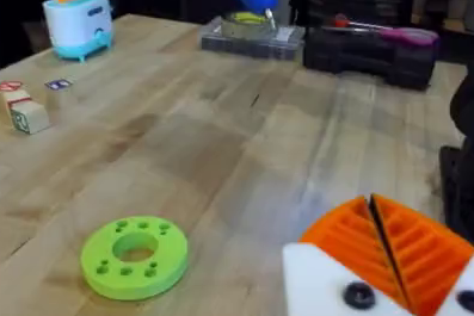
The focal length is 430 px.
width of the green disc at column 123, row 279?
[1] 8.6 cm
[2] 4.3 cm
[1] 8.6 cm

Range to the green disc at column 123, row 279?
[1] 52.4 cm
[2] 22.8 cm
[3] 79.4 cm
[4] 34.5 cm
[4] 34.5 cm

